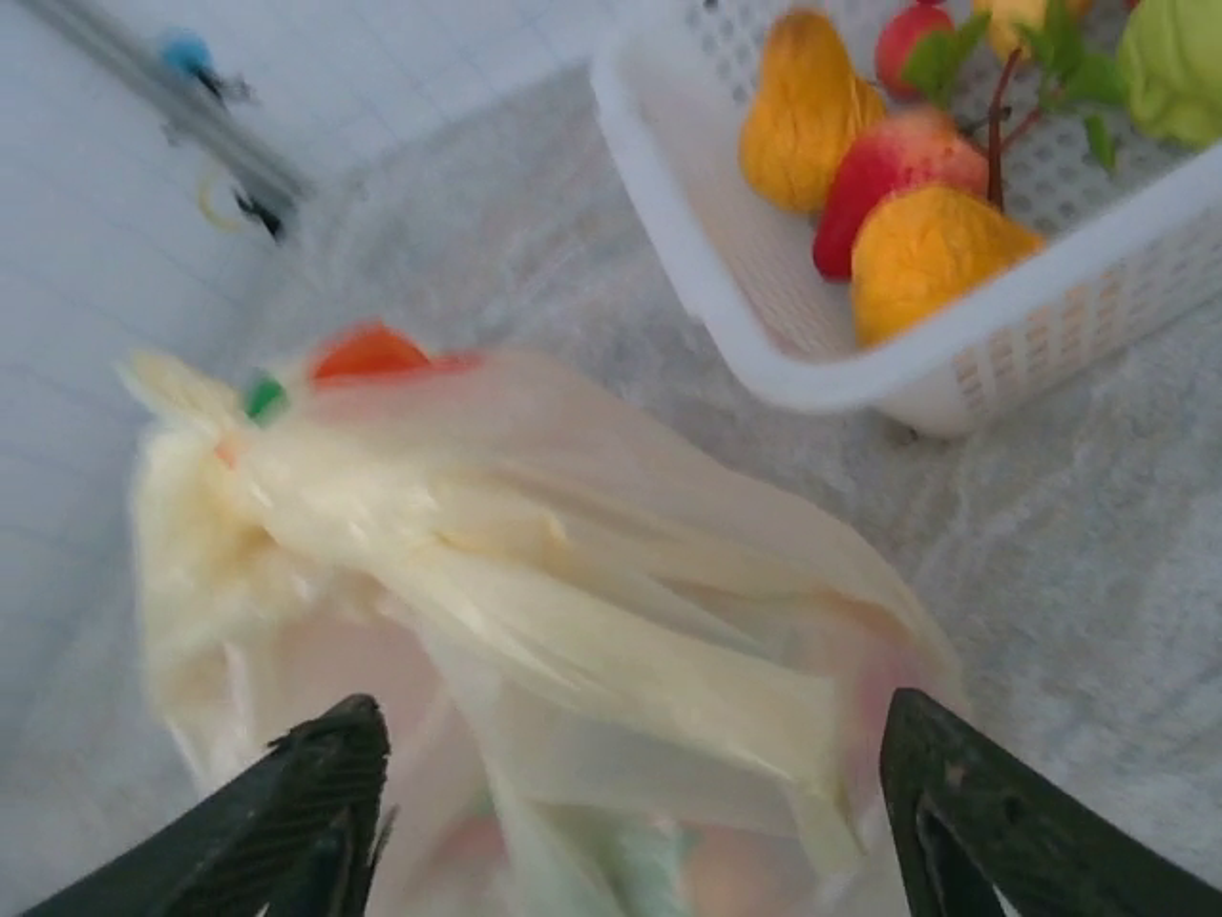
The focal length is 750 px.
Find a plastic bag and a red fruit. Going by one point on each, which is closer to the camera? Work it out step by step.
Plastic bag: at (604, 631), depth: about 13.2 cm
Red fruit: at (913, 148), depth: about 27.8 cm
Depths: 13.2 < 27.8
Answer: plastic bag
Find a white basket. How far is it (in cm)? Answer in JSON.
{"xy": [1142, 237], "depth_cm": 16.0}
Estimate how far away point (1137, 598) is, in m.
0.22
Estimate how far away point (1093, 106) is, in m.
0.28
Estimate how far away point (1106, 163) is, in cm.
27.4
